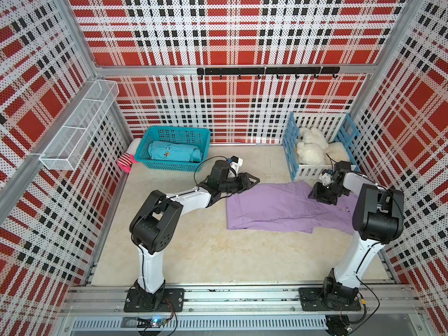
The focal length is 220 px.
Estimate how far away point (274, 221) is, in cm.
91.5
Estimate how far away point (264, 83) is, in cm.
99.7
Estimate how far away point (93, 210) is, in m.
0.926
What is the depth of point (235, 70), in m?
0.912
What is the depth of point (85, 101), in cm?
80.3
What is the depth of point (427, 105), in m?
0.711
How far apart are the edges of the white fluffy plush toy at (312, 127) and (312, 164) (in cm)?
24.2
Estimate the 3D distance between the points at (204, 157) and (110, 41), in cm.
61.1
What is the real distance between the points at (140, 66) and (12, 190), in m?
0.630
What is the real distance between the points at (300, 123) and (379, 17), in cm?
50.4
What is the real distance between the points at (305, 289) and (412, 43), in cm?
95.5
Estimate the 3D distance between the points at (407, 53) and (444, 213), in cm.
57.3
